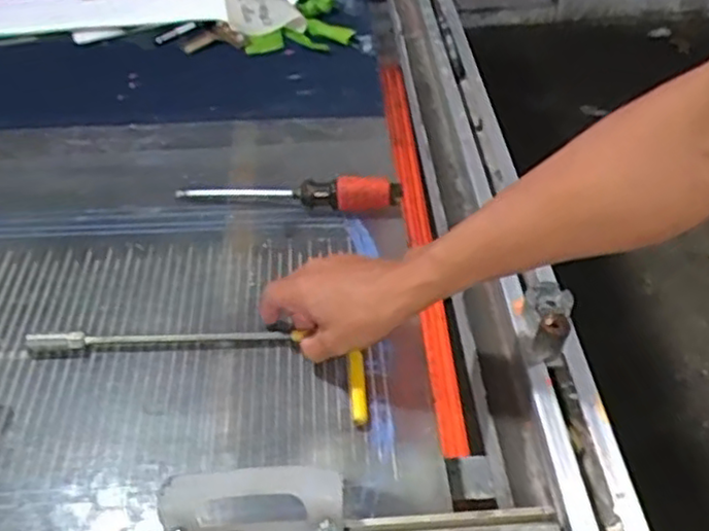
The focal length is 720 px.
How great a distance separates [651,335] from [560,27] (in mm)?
1340

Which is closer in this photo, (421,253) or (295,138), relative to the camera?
(421,253)

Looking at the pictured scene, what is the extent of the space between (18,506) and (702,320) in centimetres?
146.4

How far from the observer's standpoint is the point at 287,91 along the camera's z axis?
877 millimetres

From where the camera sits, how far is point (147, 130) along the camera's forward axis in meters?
0.804

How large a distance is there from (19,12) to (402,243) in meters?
0.621

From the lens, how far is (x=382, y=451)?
54.1 cm

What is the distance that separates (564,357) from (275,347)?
0.234 metres

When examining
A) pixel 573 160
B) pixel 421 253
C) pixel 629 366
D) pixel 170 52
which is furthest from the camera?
pixel 629 366

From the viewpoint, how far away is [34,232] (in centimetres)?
69.3

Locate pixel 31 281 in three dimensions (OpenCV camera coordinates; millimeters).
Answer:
(-288, 14, 644)

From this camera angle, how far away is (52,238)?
0.689 meters

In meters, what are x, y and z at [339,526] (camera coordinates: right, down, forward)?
(-0.010, 0.168, 0.465)

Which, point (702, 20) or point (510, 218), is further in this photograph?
point (702, 20)

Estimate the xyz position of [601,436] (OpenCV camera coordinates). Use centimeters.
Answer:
(17.9, 12.4, 52.4)

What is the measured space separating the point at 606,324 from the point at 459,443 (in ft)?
2.672

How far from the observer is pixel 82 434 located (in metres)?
0.544

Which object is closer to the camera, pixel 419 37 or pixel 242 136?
pixel 242 136

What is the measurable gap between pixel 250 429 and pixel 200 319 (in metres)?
0.119

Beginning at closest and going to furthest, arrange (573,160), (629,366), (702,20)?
(573,160) < (629,366) < (702,20)

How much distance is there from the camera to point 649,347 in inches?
60.80

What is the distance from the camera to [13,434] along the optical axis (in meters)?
0.543

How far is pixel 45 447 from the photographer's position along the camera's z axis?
53.6 centimetres
